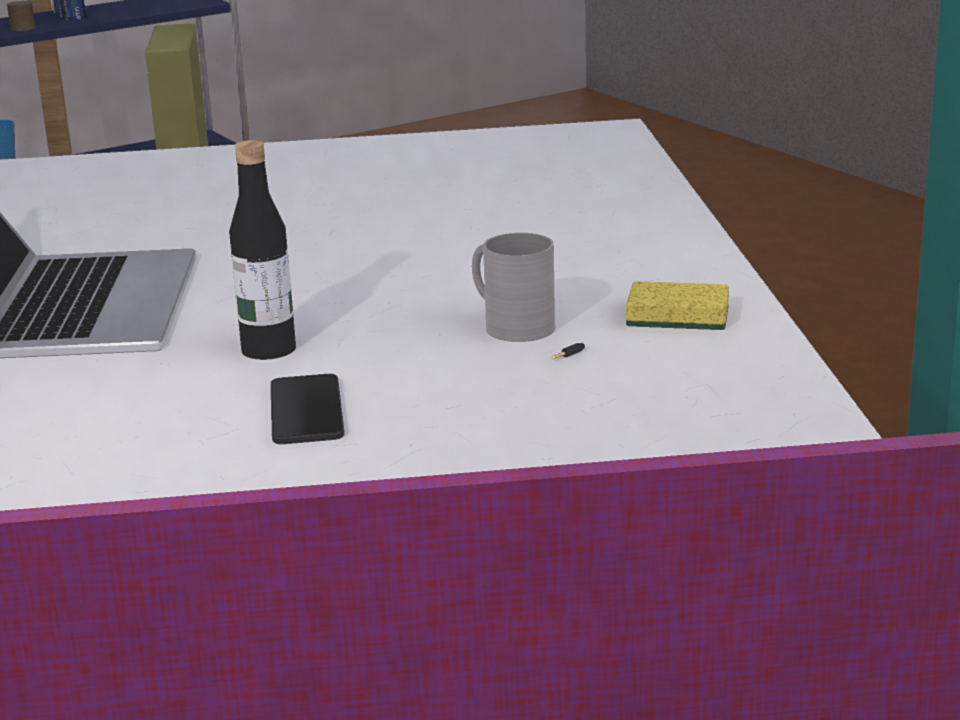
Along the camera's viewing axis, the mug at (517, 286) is 175 cm out.
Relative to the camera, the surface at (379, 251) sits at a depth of 206 cm.
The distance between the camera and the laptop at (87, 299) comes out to 191 cm.
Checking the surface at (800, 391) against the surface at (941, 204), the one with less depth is the surface at (800, 391).
